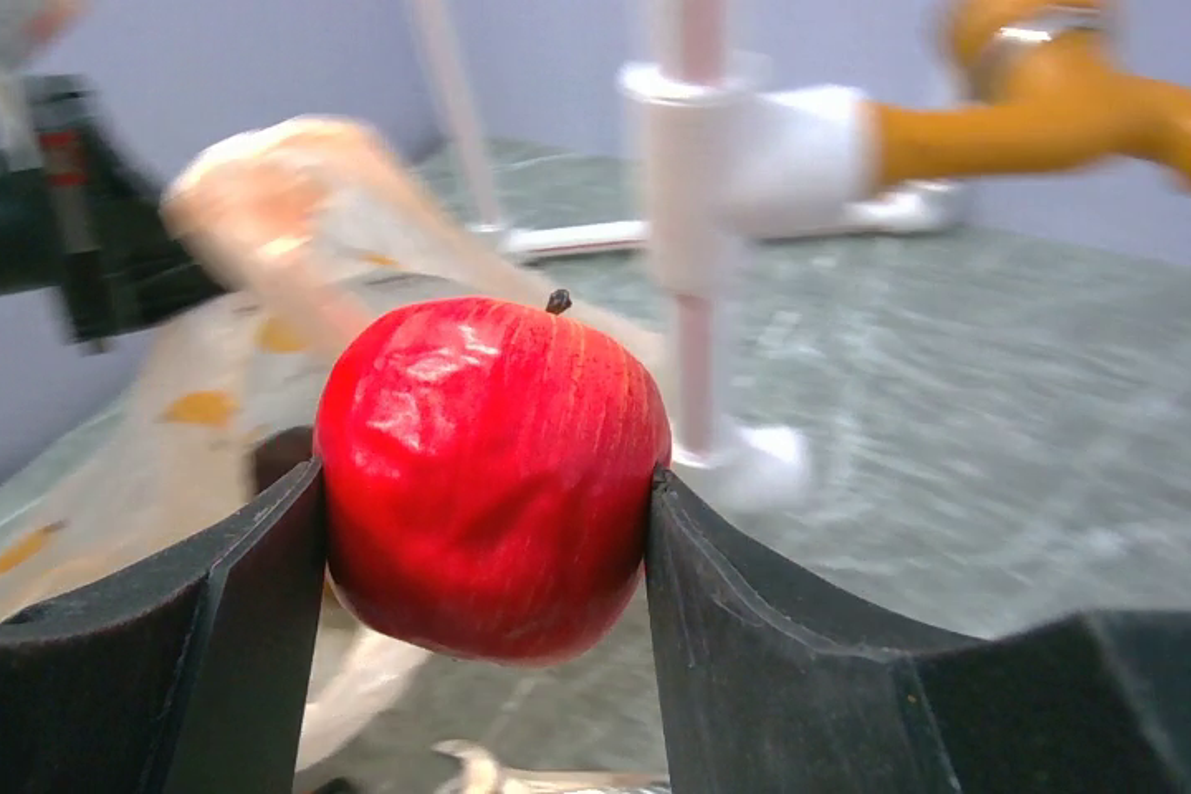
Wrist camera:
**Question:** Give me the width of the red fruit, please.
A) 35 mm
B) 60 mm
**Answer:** B) 60 mm

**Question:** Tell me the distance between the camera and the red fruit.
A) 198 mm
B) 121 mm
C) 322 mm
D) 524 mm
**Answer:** B) 121 mm

